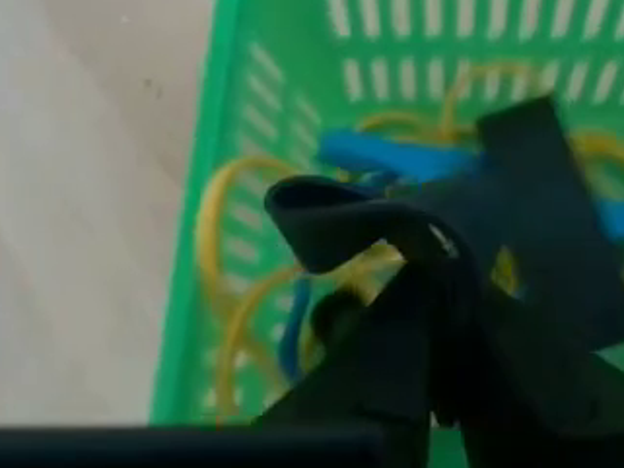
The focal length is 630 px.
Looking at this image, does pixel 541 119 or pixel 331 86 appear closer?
pixel 541 119

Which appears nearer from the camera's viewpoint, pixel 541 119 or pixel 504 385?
pixel 504 385

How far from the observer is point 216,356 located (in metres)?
0.114

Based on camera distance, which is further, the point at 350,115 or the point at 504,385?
the point at 350,115

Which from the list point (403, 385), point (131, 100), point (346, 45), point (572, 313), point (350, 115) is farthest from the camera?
point (131, 100)

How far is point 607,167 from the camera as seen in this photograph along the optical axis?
152mm

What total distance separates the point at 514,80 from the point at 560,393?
0.104 metres

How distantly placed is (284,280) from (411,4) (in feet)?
0.212

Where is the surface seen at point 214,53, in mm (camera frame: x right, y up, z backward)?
(-18, 34, -120)

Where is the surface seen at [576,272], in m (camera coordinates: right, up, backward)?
(0.054, -0.008, -0.124)

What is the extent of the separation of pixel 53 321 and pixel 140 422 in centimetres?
3.7

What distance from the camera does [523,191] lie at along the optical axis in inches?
5.11

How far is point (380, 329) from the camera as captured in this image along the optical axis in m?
0.079

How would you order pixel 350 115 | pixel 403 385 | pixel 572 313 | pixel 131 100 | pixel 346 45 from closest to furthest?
pixel 403 385 < pixel 572 313 < pixel 346 45 < pixel 350 115 < pixel 131 100

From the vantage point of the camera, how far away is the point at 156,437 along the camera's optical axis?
0.123 ft

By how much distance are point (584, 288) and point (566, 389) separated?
6.6cm

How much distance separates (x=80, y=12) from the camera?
20.2cm

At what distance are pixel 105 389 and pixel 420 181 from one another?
0.097 meters

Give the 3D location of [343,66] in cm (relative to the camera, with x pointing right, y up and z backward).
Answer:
(0.8, 4.1, -15.4)

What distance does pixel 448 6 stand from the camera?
131 mm

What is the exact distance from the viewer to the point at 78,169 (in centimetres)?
18.8

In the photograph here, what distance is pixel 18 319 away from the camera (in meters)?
0.180
